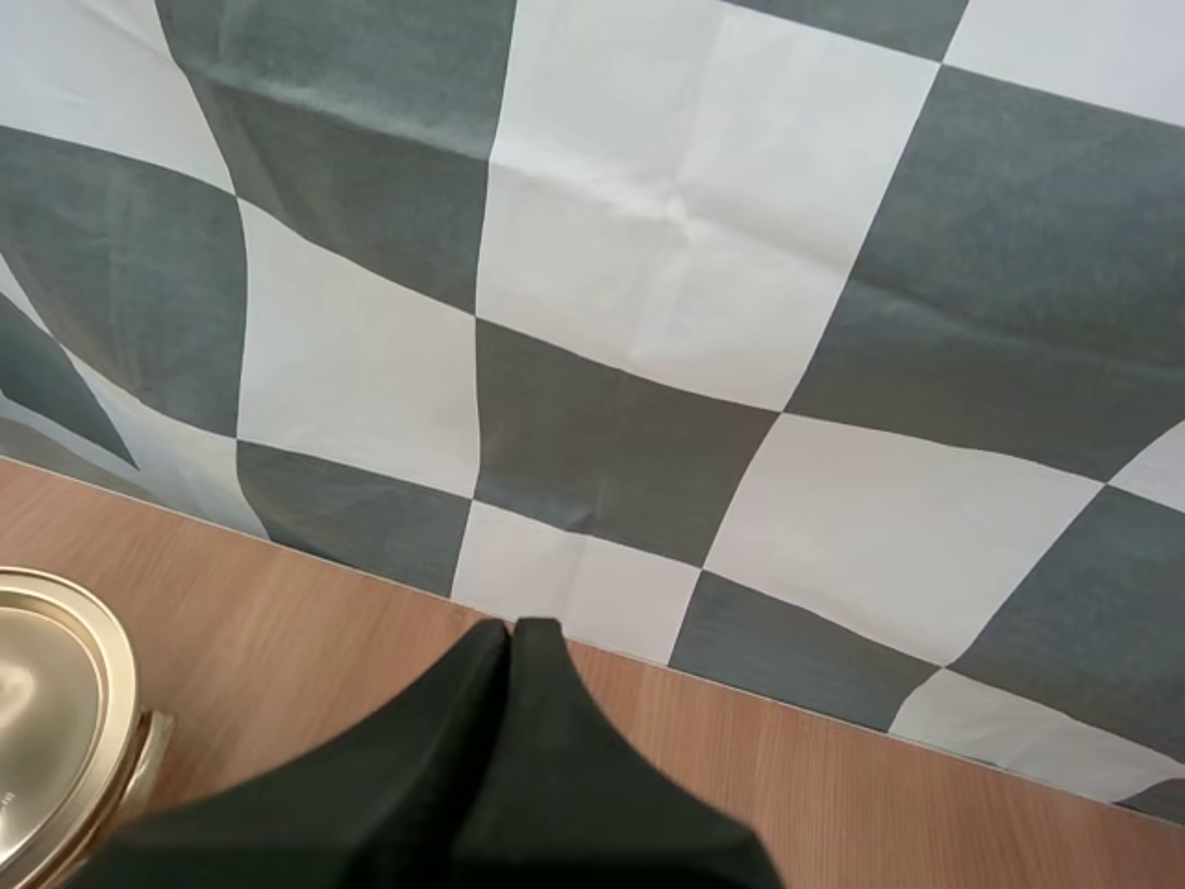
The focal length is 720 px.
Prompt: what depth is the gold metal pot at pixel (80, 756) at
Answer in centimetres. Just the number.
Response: 31.4

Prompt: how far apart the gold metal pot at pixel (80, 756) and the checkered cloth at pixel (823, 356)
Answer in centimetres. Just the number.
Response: 37.1

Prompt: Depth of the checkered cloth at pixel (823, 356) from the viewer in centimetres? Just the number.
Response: 31.1

